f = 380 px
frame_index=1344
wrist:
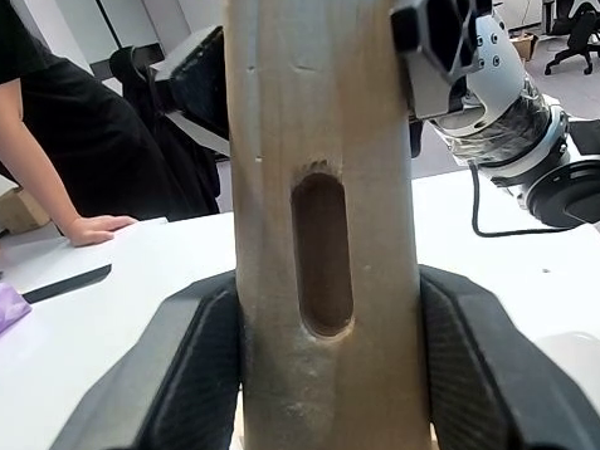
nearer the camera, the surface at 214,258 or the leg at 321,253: the leg at 321,253
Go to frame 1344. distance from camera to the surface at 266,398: 77 millimeters
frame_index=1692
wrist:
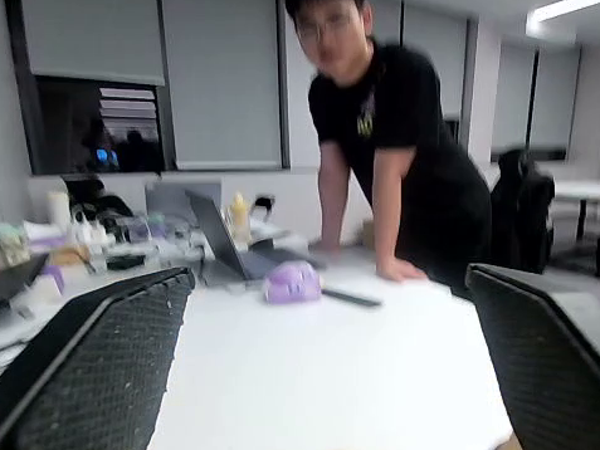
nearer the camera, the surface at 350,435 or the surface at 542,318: the surface at 542,318
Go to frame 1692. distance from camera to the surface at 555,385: 59 millimeters
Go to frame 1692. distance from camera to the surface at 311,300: 824 millimeters
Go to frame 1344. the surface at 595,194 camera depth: 287 millimeters
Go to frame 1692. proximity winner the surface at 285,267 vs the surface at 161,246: the surface at 285,267
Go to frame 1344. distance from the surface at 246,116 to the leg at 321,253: 33 millimeters
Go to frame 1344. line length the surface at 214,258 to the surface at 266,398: 599 millimeters
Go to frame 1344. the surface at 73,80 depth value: 999 millimeters
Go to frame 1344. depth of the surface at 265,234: 79 millimeters
